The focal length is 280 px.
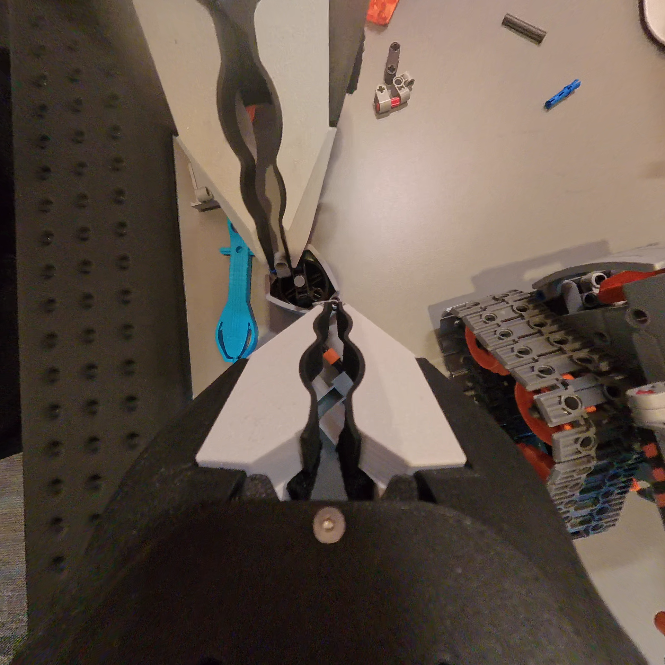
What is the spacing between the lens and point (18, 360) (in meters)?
0.202

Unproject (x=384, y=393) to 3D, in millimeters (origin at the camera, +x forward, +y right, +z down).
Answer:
(81, 15, 18)

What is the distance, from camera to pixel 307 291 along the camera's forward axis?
15.8 cm

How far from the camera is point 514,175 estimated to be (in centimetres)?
18.9

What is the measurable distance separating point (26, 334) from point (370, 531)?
23.2 cm

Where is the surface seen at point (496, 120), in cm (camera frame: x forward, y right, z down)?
(19.2, 11.3, -14.6)

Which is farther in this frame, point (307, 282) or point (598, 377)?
point (307, 282)

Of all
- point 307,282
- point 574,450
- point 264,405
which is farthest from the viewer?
point 307,282

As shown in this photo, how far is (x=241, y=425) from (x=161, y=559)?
0.030 m

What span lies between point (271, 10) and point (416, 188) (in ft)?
0.417

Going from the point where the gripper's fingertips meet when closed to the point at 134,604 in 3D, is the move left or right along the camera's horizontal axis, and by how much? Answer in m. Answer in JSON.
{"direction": "left", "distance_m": 0.029}

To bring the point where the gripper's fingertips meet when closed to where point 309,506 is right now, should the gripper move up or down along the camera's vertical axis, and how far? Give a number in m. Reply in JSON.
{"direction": "down", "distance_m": 0.047}

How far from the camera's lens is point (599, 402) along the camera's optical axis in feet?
0.332

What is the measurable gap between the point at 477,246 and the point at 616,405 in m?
0.120

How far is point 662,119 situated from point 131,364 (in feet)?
1.244

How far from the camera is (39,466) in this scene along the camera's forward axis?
0.164m

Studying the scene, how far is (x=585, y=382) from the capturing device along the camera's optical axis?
10.4 cm

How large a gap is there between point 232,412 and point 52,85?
26.5cm

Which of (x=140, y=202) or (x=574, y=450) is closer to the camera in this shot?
(x=574, y=450)

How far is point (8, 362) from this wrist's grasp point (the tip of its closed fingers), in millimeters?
238

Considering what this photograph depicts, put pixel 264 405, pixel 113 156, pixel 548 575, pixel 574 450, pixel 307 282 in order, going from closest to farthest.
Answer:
pixel 548 575 < pixel 264 405 < pixel 574 450 < pixel 307 282 < pixel 113 156

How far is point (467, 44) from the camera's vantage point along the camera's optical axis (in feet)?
0.646

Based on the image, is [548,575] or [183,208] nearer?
[548,575]

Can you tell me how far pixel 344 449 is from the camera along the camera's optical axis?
17.2 centimetres

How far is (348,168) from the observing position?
0.635ft

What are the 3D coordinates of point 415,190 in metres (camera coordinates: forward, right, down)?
(0.191, 0.057, -0.097)

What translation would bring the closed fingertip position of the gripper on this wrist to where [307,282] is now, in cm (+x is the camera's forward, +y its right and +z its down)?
(0.6, -1.5, -1.3)
